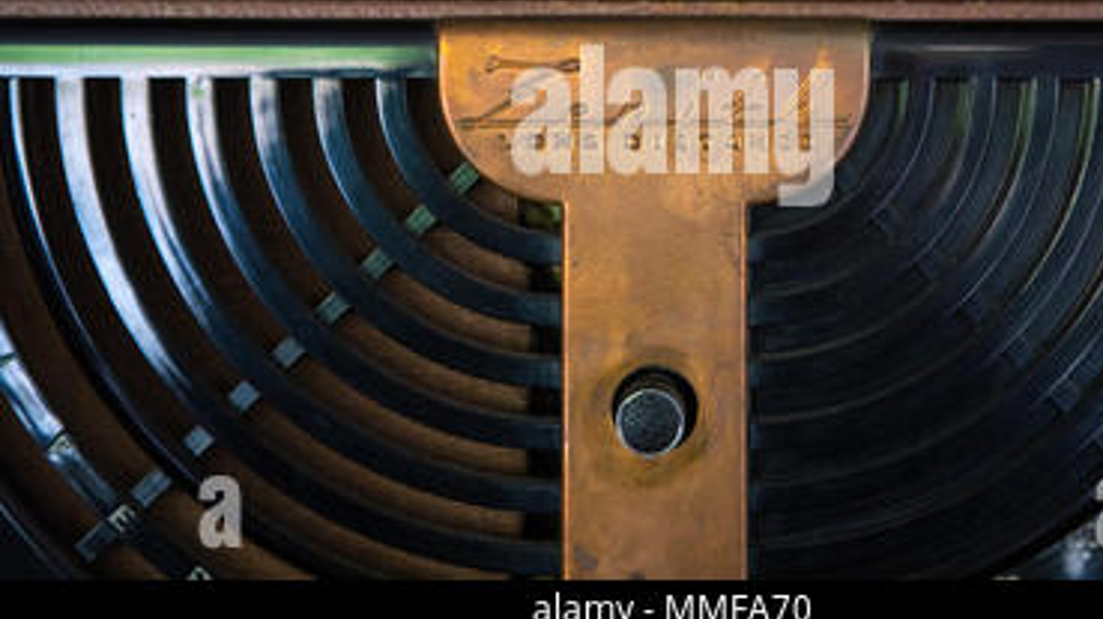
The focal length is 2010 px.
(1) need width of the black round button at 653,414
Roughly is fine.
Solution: 15 millimeters.
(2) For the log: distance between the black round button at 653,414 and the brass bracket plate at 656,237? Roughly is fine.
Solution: 31 millimeters.
